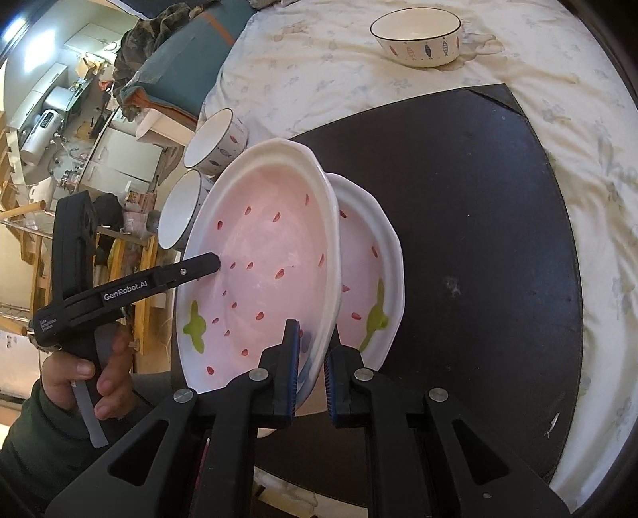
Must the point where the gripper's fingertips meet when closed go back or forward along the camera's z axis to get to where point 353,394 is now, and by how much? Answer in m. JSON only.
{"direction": "back", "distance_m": 0.055}

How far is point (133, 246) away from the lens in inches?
63.89

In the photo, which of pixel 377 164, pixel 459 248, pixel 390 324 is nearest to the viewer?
pixel 390 324

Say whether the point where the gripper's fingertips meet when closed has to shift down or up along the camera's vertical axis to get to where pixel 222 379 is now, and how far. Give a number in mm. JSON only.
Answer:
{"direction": "down", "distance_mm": 49}

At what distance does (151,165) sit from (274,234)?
8.960 ft

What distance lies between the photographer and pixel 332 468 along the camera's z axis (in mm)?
164

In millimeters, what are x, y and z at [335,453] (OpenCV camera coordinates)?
(22, 163, 167)

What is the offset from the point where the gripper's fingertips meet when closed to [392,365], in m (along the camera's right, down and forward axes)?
(0.060, 0.037, 0.034)

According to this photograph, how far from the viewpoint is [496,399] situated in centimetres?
11.3

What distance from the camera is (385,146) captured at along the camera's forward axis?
20.4 centimetres

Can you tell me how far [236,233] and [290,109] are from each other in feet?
0.723

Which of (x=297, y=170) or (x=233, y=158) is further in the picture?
(x=233, y=158)

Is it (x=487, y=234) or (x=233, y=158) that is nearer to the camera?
(x=487, y=234)

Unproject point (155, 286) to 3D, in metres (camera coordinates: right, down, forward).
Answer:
(-0.104, 0.014, 0.142)

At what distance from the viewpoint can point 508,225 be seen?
0.133 meters

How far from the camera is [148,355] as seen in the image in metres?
1.410

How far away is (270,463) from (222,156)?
0.391 meters

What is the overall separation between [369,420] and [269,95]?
446 mm

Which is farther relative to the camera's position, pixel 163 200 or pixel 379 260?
pixel 163 200

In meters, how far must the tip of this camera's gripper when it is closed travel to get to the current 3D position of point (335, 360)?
0.039

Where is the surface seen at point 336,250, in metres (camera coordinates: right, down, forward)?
(0.010, -0.006, 0.096)

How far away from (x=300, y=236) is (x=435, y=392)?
0.371 ft

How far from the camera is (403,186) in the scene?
0.617 ft

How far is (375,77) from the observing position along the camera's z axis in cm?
22.9

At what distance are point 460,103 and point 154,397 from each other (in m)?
0.583

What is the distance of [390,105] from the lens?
0.209 meters

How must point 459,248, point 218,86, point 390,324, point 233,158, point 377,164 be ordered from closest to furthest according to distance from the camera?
point 390,324 < point 459,248 < point 377,164 < point 233,158 < point 218,86
